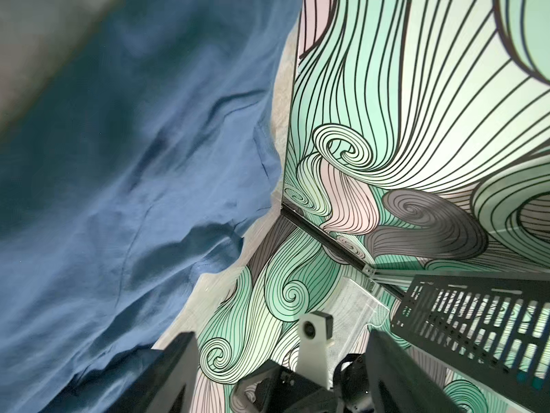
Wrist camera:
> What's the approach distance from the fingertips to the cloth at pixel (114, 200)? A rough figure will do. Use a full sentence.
The axial distance from the jaws to the cloth at pixel (114, 200) is 0.04 m.
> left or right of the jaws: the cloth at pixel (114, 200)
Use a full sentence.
Horizontally, the cloth at pixel (114, 200) is offset from the gripper to the left.
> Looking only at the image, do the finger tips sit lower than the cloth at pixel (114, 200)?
Yes.
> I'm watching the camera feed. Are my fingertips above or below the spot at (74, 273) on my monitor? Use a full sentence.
The fingertips appear below the spot at (74, 273) in the picture.
